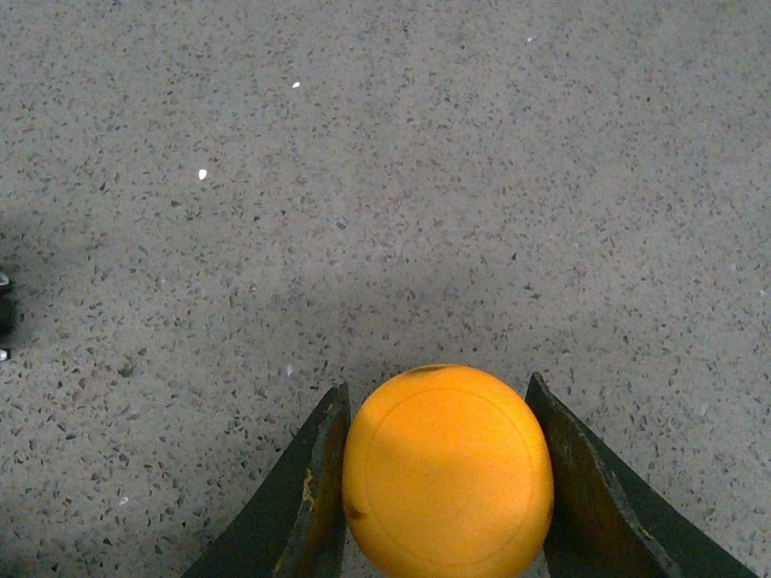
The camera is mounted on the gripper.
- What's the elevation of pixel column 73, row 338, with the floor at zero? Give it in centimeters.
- Roughly 0.0 cm
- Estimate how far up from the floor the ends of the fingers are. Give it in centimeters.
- Roughly 6.0 cm
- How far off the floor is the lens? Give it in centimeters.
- Roughly 15.9 cm
